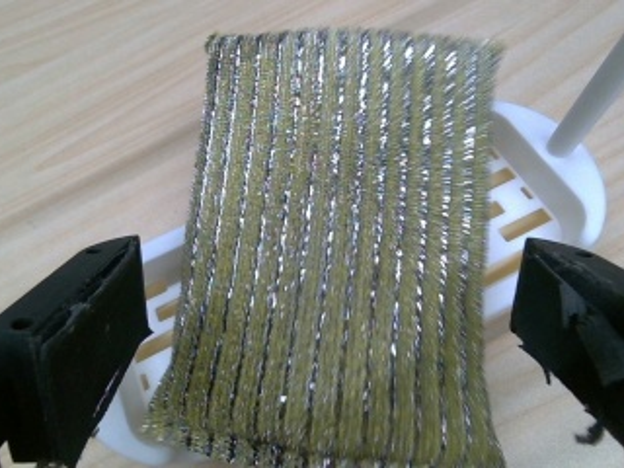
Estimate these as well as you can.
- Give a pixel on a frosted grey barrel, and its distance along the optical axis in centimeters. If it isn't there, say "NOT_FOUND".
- NOT_FOUND
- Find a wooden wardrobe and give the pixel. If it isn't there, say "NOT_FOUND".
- NOT_FOUND
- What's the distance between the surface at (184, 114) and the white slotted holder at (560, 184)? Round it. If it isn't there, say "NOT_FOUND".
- 15 cm.
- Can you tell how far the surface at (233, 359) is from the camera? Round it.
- 11 cm.
